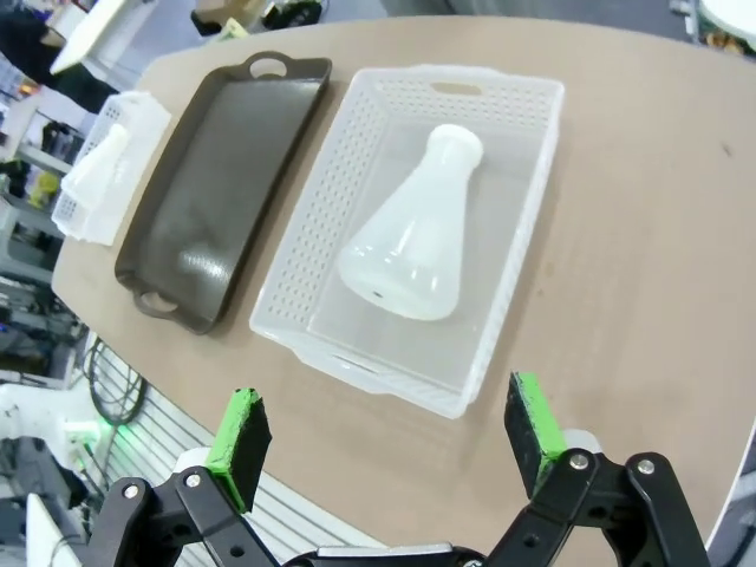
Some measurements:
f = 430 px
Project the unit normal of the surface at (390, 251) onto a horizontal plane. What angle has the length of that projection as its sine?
24 deg.
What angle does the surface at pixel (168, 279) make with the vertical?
90 deg.
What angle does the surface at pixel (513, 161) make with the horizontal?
1 deg.
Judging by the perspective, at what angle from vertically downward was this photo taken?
29 deg.
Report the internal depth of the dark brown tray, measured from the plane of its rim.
2.7cm.
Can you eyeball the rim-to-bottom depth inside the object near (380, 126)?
7.3cm.
